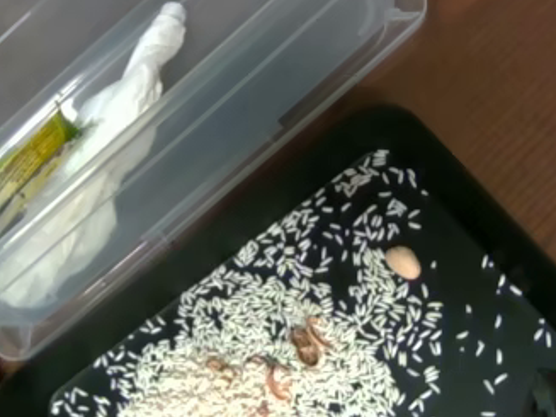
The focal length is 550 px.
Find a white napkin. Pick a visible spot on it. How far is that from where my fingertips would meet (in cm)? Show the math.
Where the fingertips would meet: at (242, 416), depth: about 9.5 cm
White napkin: at (114, 108), depth: about 31.6 cm
Ahead = object depth - fingertip depth = 31.6 - 9.5 = 22.1 cm
Right of the fingertips: about -7.3 cm
Down from the fingertips: about -9.5 cm
Total distance = sqrt(ahead^2 + right^2 + down^2) = sqrt(22.1^2 + (-7.3)^2 + (-9.5)^2) = 25.1 cm
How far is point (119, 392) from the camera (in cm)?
30.7
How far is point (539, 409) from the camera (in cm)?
9.1
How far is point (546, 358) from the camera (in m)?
0.255
